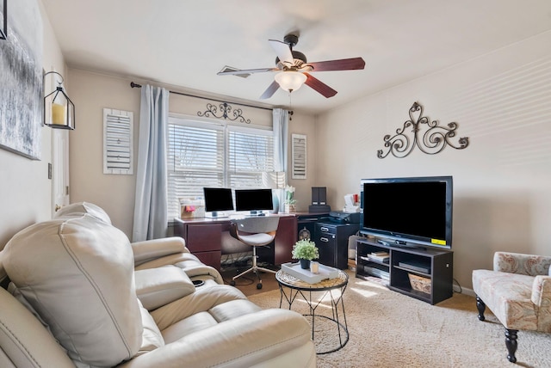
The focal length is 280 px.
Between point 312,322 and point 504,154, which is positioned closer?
point 312,322

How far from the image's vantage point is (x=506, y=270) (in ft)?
7.63

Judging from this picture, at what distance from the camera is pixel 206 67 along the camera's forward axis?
3.10 m

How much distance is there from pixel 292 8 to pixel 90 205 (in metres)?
2.00

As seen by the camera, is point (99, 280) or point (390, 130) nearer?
point (99, 280)

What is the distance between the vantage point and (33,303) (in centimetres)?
72

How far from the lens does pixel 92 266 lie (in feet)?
2.46

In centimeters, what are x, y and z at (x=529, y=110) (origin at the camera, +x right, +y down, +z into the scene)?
(234, -68, 254)

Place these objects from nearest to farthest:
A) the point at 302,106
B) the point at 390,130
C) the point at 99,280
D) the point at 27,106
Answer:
the point at 99,280 < the point at 27,106 < the point at 390,130 < the point at 302,106

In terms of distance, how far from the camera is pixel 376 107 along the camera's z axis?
3869mm

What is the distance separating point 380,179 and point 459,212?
35.1 inches

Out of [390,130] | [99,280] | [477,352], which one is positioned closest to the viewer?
[99,280]

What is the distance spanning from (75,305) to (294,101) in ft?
12.9

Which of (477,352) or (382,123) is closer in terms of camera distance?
(477,352)

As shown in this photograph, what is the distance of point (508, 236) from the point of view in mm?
2660

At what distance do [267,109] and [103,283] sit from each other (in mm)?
4045

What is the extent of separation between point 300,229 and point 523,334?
259 centimetres

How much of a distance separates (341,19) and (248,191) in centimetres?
251

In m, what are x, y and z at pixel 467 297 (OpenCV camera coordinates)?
(1.98, 1.18, 2.86)

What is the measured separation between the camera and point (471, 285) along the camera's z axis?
115 inches

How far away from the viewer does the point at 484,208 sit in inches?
111

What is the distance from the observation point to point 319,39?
2.51 m

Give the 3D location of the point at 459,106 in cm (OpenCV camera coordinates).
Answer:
(199, -84, 299)
